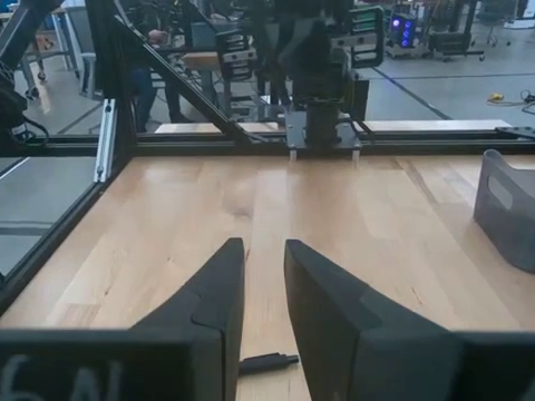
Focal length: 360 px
(1) The gripper tips — how far from the grey bin seen at (x=532, y=206) (centimeters)?
Solution: about 35.5 cm
